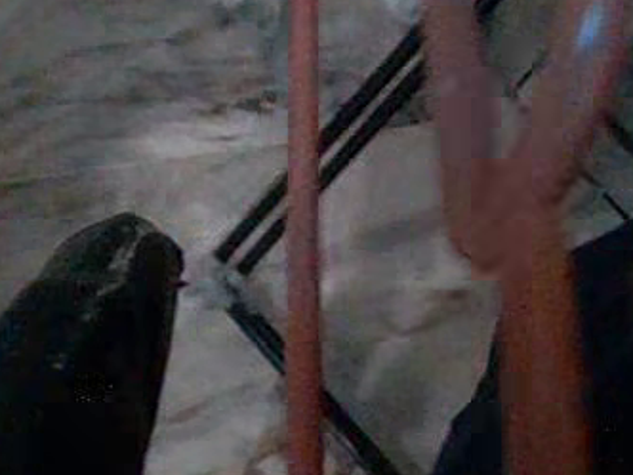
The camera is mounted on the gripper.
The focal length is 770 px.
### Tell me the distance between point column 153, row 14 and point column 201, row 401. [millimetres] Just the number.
517

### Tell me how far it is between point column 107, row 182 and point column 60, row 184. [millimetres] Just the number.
51

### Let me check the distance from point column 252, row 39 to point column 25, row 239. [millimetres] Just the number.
425

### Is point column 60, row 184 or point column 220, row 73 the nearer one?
point column 60, row 184

